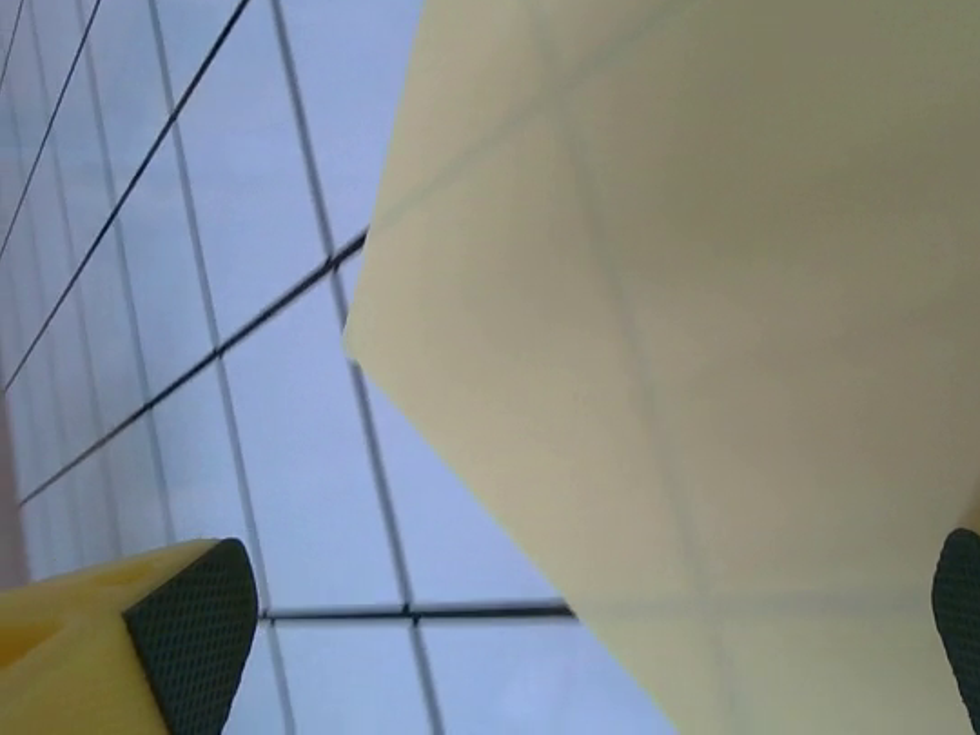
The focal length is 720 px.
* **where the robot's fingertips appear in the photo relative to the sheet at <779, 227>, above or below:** below
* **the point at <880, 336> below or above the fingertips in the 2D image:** above
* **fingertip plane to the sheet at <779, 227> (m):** 0.037
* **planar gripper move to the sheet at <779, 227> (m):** right 0.029 / up 0.034
